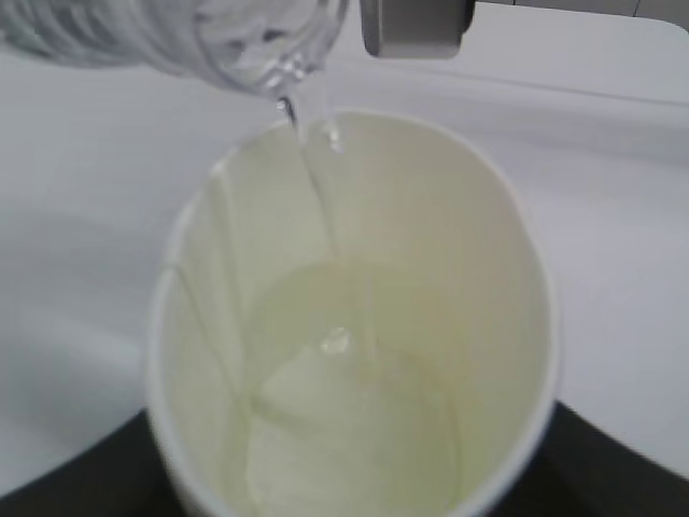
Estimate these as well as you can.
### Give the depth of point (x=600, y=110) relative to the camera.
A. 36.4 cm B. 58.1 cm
A.

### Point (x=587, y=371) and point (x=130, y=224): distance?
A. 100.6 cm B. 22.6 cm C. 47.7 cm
B.

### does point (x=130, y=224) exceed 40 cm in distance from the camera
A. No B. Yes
A.

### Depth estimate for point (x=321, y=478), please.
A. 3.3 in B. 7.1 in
B.

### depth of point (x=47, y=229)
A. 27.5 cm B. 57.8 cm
A.

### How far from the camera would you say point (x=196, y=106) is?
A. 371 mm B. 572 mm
A.

